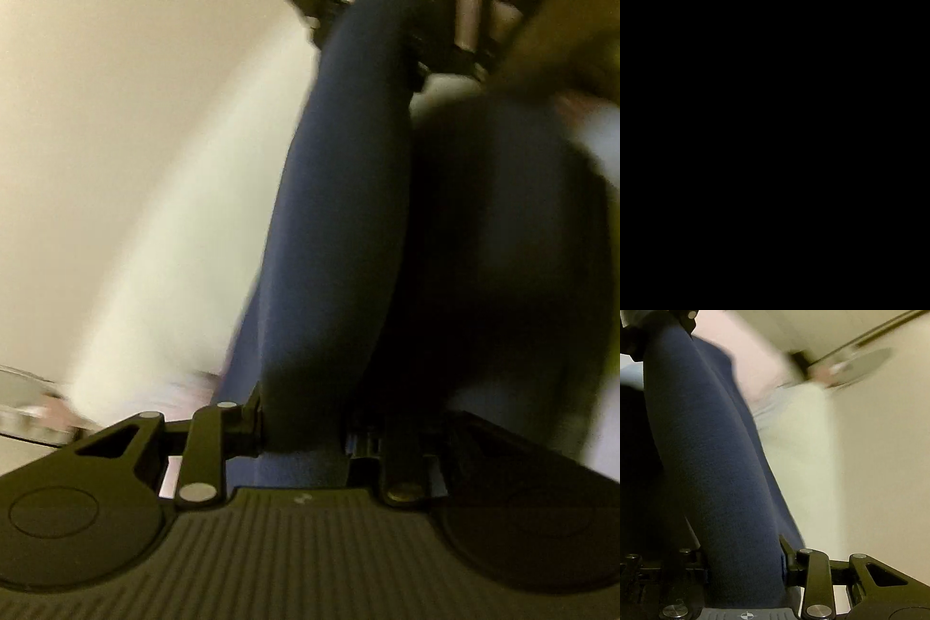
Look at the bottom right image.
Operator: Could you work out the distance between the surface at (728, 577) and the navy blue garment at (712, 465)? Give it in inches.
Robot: about 2 inches
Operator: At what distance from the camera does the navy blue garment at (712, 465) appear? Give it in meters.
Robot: about 0.10 meters
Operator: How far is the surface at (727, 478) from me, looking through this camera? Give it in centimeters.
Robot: about 10 centimeters
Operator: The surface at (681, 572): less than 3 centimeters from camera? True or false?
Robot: false
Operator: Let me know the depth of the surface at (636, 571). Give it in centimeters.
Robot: about 7 centimeters
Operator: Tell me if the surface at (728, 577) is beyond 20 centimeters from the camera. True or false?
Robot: false
